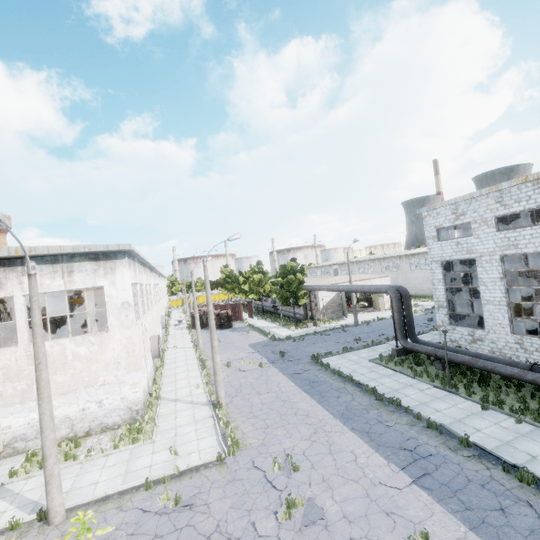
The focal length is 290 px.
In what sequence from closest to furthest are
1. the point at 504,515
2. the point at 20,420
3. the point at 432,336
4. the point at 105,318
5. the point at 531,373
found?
the point at 504,515 < the point at 531,373 < the point at 20,420 < the point at 432,336 < the point at 105,318

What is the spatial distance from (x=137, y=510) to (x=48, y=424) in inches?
167

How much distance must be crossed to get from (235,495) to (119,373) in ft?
32.5

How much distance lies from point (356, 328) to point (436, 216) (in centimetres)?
1586

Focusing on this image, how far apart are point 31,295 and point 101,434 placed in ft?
32.8

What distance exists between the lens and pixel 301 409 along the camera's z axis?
16019 millimetres

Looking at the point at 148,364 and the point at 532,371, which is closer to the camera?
the point at 532,371

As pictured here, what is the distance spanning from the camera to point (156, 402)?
1964 cm

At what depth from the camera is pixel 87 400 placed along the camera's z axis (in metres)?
16.3

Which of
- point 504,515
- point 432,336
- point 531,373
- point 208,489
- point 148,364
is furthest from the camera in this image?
point 432,336

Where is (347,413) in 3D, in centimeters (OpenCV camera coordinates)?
(399, 733, 1485)

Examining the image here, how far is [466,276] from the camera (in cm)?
2458

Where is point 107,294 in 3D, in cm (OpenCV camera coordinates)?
(-917, 138, 1678)

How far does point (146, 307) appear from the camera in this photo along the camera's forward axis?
25515 millimetres

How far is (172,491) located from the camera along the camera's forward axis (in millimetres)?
11042

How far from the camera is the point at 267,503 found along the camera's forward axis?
385 inches

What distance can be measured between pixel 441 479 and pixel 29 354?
19334 millimetres

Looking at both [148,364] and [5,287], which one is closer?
[5,287]

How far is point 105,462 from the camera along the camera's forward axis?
13.6 m

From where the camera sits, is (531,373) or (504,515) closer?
(504,515)

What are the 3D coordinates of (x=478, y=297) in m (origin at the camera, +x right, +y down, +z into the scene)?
(18.15, 2.46, 24.89)

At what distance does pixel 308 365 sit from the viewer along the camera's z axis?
2283 cm

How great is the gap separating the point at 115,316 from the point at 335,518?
46.6 ft
